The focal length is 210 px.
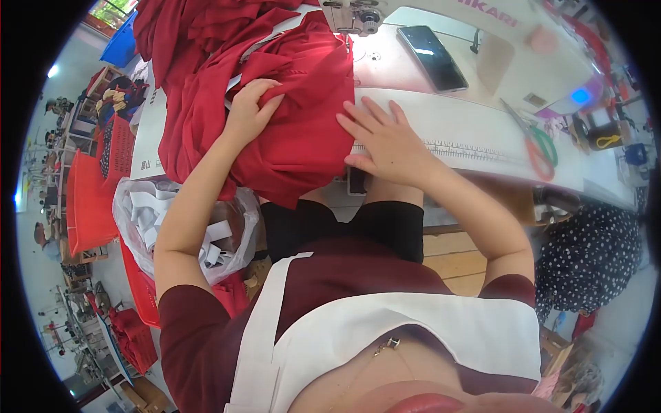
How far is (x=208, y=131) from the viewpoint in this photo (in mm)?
270

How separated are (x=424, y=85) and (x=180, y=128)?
445mm

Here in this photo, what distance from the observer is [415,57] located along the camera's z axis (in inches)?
10.89

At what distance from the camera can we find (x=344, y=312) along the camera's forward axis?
164 mm

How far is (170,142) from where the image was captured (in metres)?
0.289

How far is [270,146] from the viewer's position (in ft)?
0.980

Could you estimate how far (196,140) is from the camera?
277 mm

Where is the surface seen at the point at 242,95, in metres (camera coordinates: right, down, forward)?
(-0.144, -0.175, 0.248)

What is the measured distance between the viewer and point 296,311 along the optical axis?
174 millimetres

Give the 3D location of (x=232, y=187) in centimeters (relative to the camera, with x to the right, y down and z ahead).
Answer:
(-19.4, -5.0, 34.0)

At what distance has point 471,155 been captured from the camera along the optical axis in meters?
0.286

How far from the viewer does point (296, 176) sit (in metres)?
0.344

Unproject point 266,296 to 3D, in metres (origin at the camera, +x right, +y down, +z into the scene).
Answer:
(-0.073, 0.080, 0.189)
